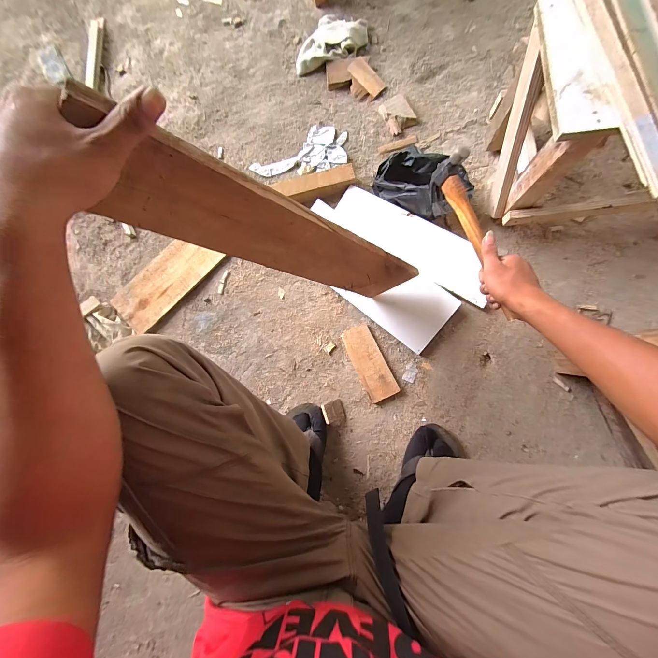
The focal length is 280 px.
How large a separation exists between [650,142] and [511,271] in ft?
0.723

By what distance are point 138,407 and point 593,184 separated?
3.077 feet

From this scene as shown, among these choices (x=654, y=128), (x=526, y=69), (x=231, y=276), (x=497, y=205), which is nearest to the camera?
(x=654, y=128)

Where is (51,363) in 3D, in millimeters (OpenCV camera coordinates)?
(-192, 24, 196)

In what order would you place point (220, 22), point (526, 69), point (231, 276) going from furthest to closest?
point (220, 22) → point (231, 276) → point (526, 69)

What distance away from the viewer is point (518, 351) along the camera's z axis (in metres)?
0.615

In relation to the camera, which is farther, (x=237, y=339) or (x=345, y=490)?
(x=237, y=339)

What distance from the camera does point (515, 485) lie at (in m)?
0.341

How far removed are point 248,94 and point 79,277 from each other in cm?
66.5

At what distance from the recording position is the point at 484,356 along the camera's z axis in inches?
24.59

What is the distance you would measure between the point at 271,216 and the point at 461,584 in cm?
46.4

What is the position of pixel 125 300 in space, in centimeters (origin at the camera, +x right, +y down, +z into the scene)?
(-51.7, -7.3, 72.0)

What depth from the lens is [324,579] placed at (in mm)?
352

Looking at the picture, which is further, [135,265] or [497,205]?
[135,265]

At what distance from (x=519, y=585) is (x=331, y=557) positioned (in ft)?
0.681

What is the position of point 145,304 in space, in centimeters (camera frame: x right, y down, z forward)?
(-46.0, -6.1, 71.2)

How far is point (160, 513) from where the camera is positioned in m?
0.287

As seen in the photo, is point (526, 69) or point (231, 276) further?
point (231, 276)

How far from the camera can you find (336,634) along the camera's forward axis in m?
0.240

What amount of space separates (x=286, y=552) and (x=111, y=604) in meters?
0.572

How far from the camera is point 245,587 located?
1.115ft

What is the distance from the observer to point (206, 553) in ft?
1.049

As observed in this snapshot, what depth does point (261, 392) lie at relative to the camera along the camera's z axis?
26.05 inches
